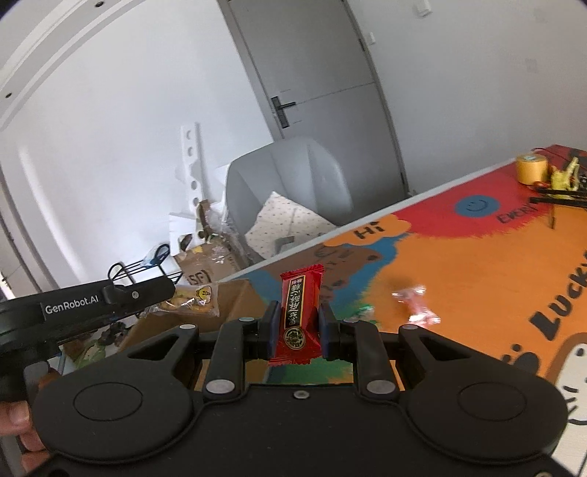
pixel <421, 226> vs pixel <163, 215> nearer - Pixel <421, 226>.
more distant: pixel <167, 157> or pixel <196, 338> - Pixel <167, 157>.
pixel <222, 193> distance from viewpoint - 1.80 m.
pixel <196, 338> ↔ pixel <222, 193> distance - 1.82 m.
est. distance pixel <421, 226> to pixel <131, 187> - 1.99 m.
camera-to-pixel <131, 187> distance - 1.73 m.
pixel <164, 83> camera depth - 1.49 m.
